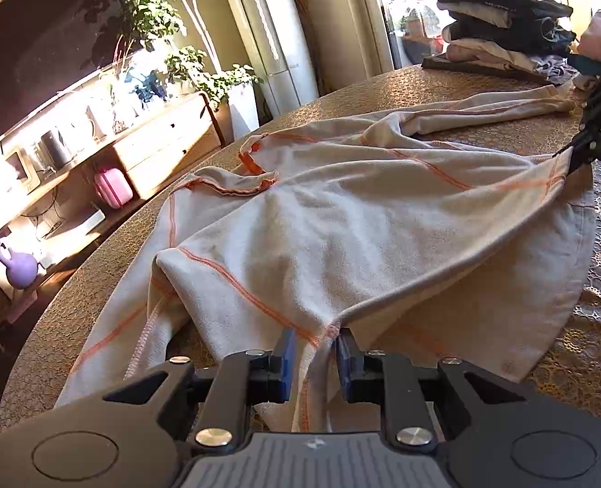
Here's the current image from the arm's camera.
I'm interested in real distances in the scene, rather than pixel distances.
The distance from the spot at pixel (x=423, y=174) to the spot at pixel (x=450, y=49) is 59.4 cm.
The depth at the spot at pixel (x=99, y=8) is 121.4 cm.
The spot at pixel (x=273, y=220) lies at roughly 32.3 cm from the camera.
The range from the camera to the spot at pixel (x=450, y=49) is 68.1 cm.
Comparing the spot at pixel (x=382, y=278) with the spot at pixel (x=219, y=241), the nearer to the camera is the spot at pixel (x=382, y=278).
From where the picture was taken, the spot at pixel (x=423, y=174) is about 32.1 cm away.
